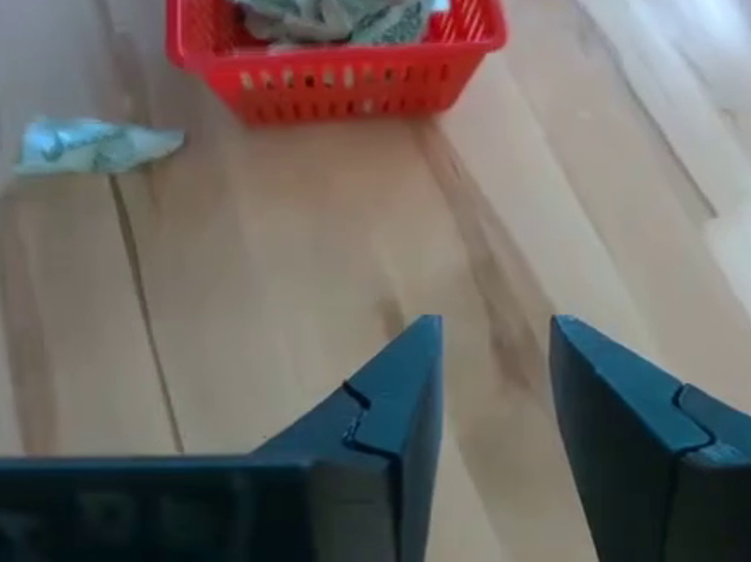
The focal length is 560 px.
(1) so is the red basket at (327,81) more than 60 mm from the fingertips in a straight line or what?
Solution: Yes
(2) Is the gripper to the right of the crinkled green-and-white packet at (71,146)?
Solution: Yes
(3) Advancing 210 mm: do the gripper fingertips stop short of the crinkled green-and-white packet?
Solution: No
